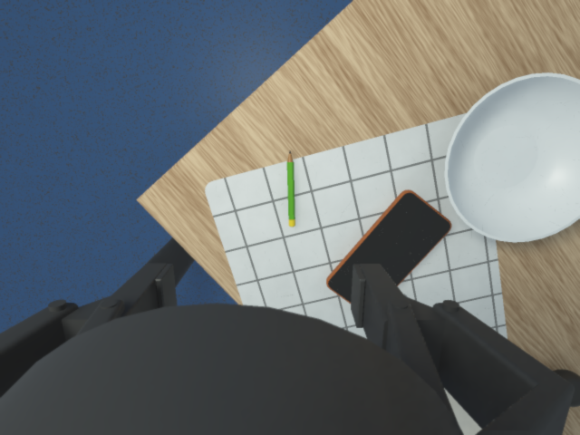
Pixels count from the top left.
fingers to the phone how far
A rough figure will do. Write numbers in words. Twelve inches.
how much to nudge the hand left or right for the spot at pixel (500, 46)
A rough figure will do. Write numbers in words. Right by nine inches.
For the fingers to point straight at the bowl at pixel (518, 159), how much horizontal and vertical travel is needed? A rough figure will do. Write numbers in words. Right by ten inches and up by one inch.
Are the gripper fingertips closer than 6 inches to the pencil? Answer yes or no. No.
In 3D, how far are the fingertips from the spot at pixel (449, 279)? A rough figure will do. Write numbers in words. Fourteen inches.
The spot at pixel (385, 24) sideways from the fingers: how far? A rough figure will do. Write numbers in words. Right by four inches.
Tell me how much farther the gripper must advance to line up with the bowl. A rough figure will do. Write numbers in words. Ten inches.
